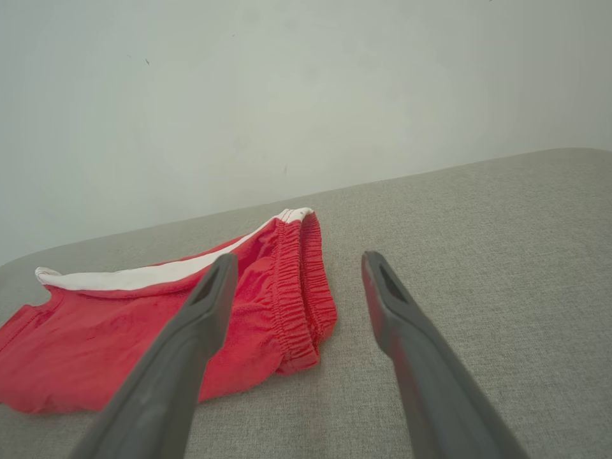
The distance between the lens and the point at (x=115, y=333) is 24 centimetres.
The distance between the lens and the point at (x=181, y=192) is 68 centimetres.
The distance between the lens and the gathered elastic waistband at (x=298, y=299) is 19 centimetres.
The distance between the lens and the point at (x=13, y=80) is 61 centimetres.
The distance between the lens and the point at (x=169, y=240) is 43 centimetres.
